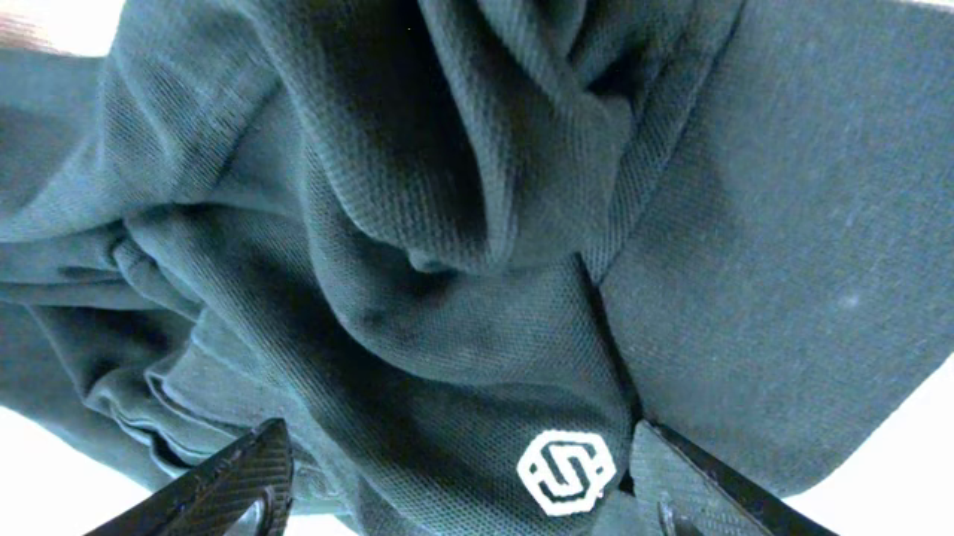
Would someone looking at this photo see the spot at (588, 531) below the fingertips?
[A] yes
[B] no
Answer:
[A]
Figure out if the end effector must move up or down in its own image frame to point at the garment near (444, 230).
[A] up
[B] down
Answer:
[A]
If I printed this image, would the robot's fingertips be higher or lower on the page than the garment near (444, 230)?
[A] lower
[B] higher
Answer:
[A]
